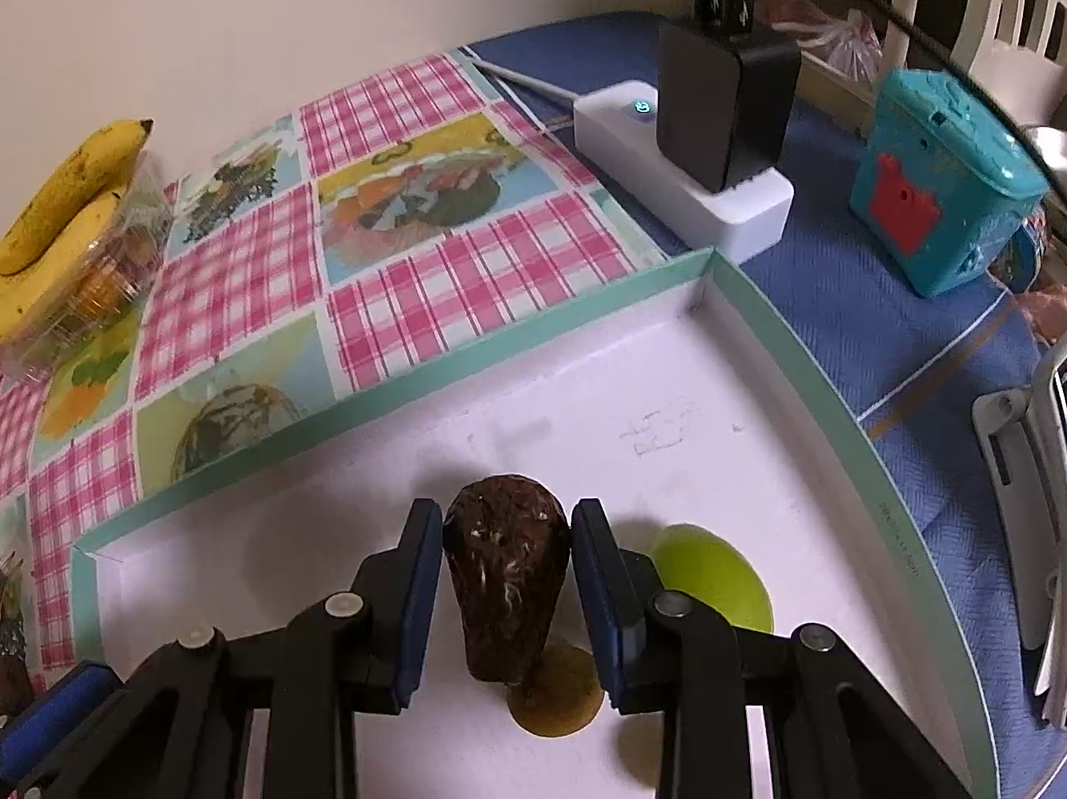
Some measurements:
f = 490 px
need width of the dark brown wrinkled avocado at <505, 536>
Measure in centimeters.

2.7 centimeters

